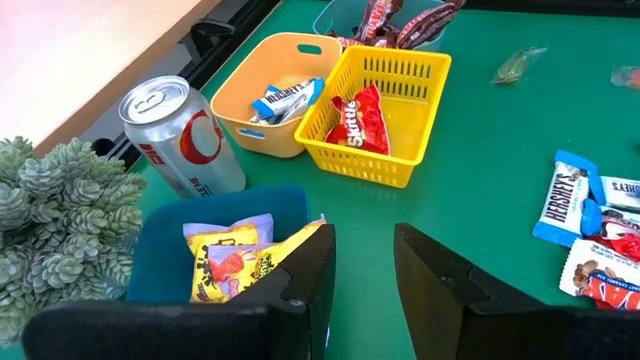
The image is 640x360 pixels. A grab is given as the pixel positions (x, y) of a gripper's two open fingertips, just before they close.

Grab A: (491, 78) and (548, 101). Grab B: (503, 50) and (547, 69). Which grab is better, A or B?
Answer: B

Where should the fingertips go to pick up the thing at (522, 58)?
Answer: [[503, 57], [536, 70]]

